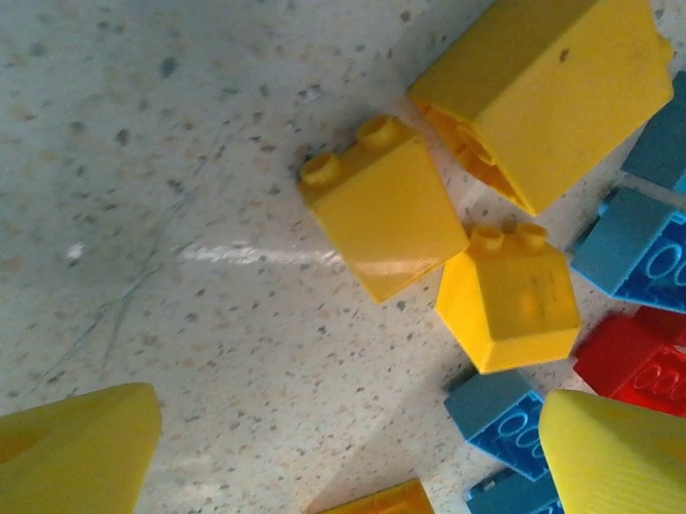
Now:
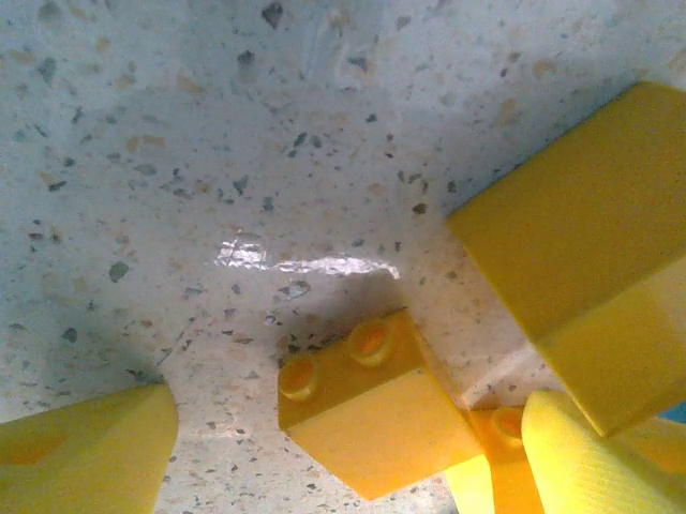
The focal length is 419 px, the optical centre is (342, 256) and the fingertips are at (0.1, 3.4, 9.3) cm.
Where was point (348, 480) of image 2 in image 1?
[361, 274]
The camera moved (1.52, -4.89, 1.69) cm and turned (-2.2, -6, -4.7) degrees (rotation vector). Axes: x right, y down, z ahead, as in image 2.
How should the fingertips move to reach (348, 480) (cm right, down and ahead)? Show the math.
In image 1: (361, 274)
Lens distortion: small
Corrected for the turn = (361, 274) rotated by (2.2, 6, 4.7) degrees = (404, 261)
Parallax in y = 261 - 480 = -219 px
Pixels from centre = 261 - 256 = 5 px
Depth = (focal length * move down - pixels from centre * move ahead) / parallax = (419 * (-4.89) - 5 * 1.69) / (-219) = (-2048.91 - 8.45) / (-219) = -2057.36 / (-219) = 9.4 cm
Right of the camera = (x - centre x) * depth / focal length = (348 - 342) * 9.4 / 419 = 0.1 cm
Down from the camera = (y - centre y) * depth / focal length = (480 - 256) * 9.4 / 419 = 5.0 cm
Offset = (right, down, depth) - fingertips = (0.1, 5.0, 9.4) - (0.1, 3.4, 9.3) = (0.0, 1.6, 0.1) cm
Between the fingers? maybe
